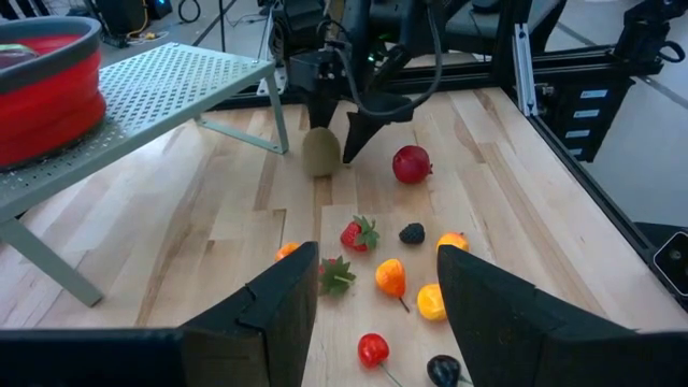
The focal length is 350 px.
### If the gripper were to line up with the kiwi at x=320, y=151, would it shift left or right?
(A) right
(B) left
B

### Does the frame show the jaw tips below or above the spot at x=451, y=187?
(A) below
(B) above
A

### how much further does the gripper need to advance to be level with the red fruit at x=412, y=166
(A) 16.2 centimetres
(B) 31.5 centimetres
B

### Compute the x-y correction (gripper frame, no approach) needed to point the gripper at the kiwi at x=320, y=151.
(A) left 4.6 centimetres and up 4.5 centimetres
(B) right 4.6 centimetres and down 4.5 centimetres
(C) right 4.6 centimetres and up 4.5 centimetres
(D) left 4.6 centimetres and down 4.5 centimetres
D

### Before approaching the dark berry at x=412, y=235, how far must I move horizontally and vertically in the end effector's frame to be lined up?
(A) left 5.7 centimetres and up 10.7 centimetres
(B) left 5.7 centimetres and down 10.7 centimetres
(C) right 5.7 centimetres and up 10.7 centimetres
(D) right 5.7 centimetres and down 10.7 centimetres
D

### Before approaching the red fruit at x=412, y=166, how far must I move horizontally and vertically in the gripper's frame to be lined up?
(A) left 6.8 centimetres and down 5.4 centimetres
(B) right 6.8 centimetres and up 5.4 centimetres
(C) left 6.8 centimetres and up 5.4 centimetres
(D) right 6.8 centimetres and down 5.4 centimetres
D

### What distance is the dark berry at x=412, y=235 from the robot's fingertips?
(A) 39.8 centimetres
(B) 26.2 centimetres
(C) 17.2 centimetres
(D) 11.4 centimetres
B

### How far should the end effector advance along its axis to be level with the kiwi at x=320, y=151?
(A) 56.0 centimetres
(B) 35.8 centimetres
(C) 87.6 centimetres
B

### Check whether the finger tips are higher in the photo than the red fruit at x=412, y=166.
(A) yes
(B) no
B

